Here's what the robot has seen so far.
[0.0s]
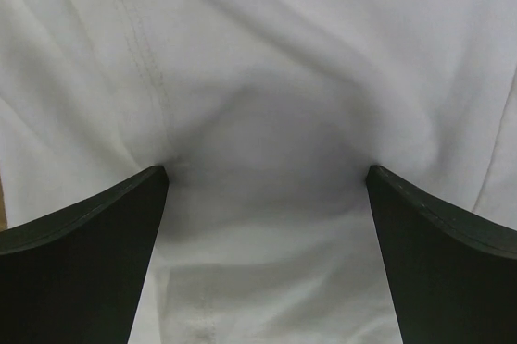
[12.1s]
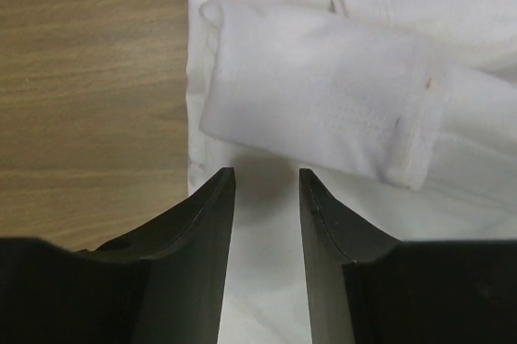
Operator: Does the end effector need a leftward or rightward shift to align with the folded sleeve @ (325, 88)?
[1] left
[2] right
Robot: 2
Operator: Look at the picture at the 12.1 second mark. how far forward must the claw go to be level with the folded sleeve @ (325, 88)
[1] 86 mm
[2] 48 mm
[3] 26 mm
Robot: 3
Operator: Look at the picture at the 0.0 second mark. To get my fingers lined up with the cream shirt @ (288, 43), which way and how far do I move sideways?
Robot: Right by 9 mm
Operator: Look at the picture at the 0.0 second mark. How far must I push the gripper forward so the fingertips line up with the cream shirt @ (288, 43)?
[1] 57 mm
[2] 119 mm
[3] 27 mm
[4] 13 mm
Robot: 3
